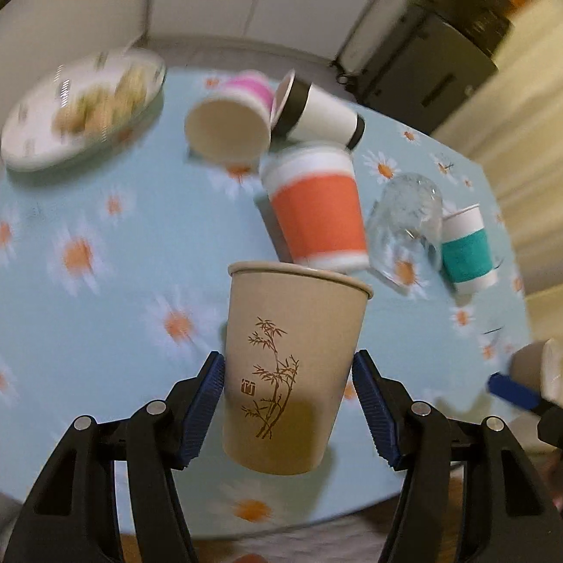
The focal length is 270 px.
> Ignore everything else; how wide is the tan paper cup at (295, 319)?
5.2 centimeters
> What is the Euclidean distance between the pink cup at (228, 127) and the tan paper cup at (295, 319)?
17.7 centimeters
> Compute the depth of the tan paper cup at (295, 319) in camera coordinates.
9.6 centimeters
